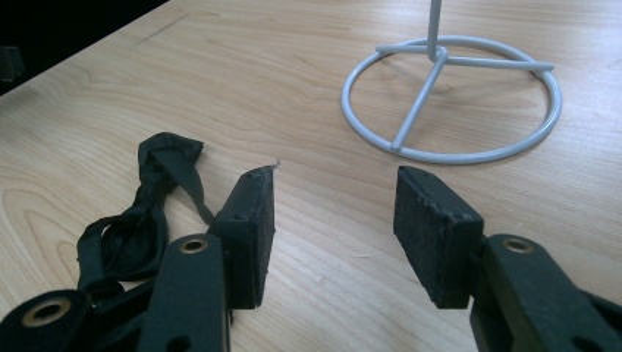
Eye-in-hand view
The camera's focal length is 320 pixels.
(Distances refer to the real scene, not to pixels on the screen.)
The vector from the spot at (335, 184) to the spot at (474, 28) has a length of 8 inches.
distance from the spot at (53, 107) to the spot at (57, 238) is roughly 7 inches
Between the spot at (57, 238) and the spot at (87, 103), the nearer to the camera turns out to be the spot at (57, 238).
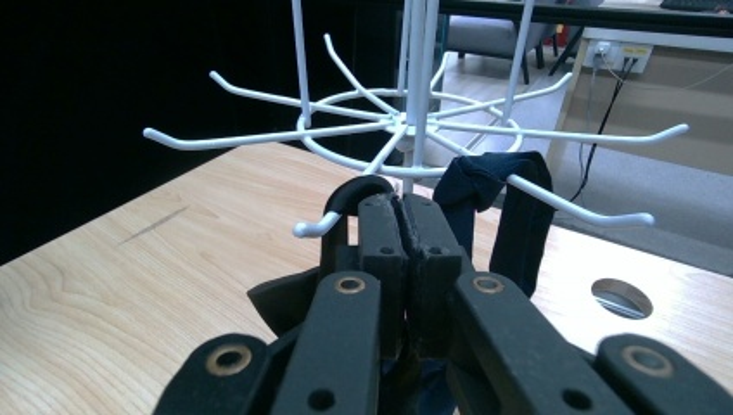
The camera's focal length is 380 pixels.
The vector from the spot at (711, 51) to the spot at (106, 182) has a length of 66 inches.
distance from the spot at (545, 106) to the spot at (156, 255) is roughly 101 inches
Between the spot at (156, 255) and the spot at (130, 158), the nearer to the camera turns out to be the spot at (156, 255).
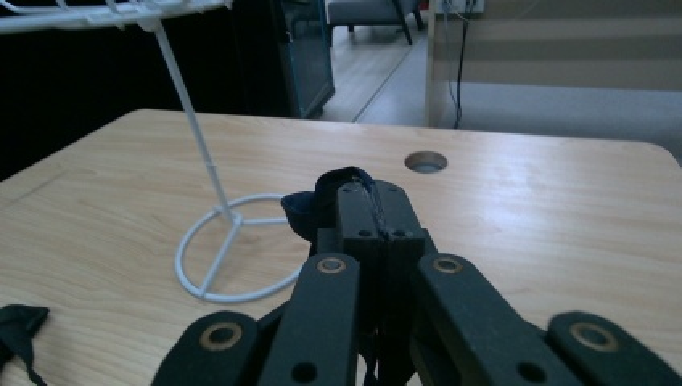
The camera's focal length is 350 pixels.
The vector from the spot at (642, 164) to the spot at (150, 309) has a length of 19 inches.
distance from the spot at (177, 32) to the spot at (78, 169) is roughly 38 inches
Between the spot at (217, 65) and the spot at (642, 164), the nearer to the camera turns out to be the spot at (642, 164).
